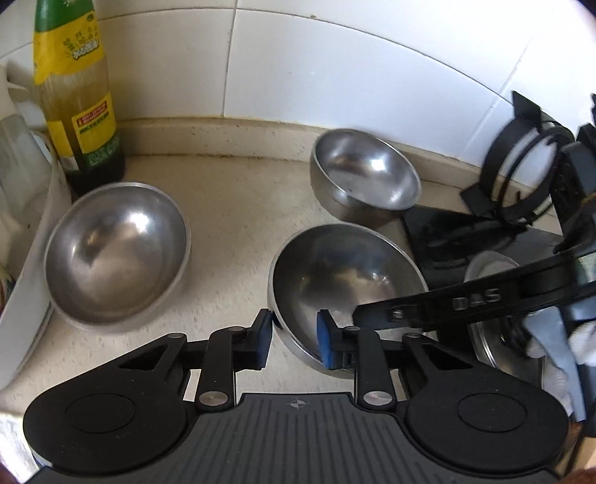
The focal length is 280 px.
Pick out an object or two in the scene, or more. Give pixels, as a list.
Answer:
- white container (34,238)
- green-and-yellow oil bottle (75,104)

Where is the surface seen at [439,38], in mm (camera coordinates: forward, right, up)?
(196, 148, 220)

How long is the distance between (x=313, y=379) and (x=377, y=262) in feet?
0.32

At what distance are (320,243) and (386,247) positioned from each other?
1.80 inches

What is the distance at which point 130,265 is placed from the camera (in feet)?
0.58

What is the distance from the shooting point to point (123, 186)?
0.587 feet

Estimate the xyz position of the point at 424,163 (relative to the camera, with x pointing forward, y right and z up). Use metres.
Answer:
(0.337, 0.173, 0.120)

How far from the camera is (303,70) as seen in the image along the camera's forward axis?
0.23 meters

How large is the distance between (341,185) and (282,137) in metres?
0.08

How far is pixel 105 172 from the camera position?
215 mm

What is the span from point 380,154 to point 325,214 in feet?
0.30

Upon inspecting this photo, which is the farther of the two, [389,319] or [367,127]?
[367,127]

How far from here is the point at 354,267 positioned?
0.591 feet

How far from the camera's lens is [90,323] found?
13.1 cm

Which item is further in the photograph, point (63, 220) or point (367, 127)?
point (367, 127)

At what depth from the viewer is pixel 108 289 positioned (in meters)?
0.17

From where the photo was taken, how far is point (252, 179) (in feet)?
0.94

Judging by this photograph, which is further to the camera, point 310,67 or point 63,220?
point 310,67
